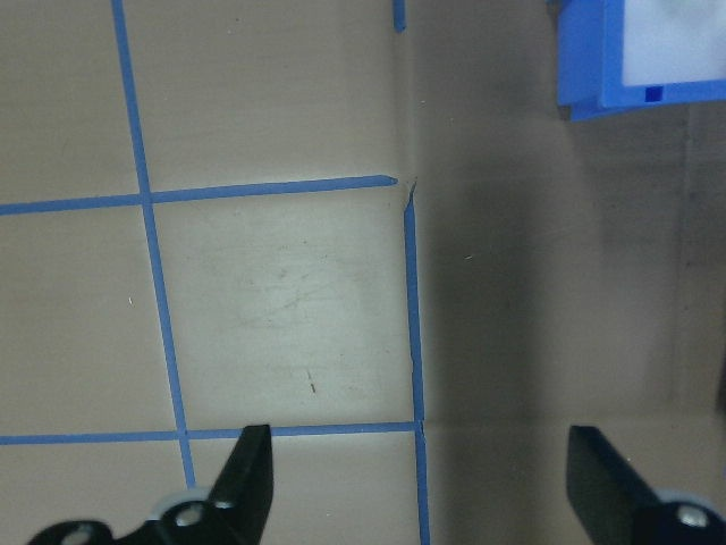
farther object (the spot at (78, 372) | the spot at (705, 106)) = spot at (78, 372)
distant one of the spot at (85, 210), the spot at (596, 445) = spot at (85, 210)
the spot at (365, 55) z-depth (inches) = 18
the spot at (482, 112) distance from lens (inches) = 18
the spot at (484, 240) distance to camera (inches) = 19
